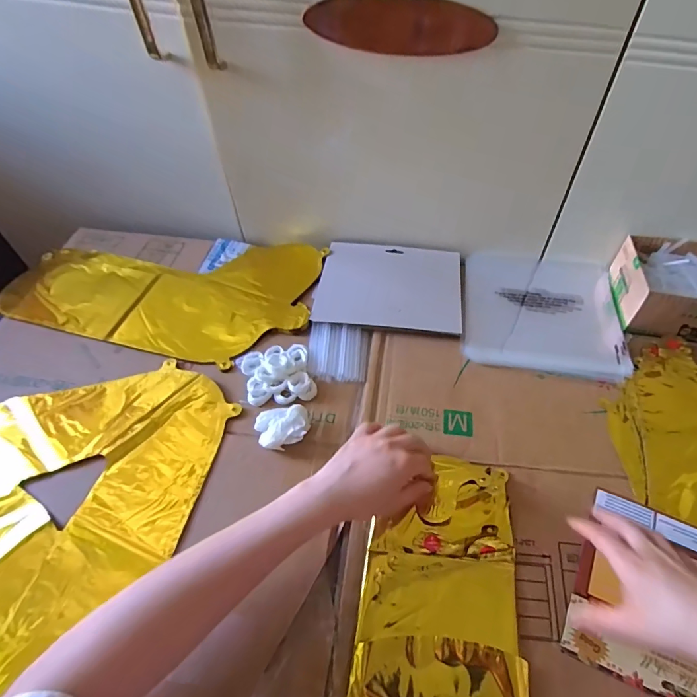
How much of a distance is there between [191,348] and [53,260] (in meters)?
0.29

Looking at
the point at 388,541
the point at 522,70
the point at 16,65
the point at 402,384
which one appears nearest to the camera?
the point at 388,541

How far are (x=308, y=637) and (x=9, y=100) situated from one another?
3.311 ft

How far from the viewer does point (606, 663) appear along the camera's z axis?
1.047 ft

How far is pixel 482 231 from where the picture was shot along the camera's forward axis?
26.97 inches

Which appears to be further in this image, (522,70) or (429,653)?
(522,70)

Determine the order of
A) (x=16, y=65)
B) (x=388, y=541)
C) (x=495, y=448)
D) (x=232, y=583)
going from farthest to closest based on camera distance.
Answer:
1. (x=16, y=65)
2. (x=495, y=448)
3. (x=388, y=541)
4. (x=232, y=583)

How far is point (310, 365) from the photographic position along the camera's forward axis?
1.740 feet

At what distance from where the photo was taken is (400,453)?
37.6 centimetres

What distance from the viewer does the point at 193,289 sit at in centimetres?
63.1

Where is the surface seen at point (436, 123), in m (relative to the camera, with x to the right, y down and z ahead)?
(0.129, -0.309, 0.626)

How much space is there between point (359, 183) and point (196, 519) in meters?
0.50

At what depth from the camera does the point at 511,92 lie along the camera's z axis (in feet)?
1.94

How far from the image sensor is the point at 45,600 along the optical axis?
15.26 inches

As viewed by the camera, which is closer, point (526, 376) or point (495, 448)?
point (495, 448)

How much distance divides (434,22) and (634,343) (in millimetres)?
445

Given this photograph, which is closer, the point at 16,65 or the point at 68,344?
the point at 68,344

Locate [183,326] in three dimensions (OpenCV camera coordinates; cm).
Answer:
(-20.3, -2.4, 58.3)

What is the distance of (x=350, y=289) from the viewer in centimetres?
60.7

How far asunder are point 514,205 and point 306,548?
0.56 m

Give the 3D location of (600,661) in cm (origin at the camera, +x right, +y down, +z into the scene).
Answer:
(21.6, 26.7, 32.1)

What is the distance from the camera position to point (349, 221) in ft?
2.27

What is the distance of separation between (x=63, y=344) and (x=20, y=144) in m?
0.56
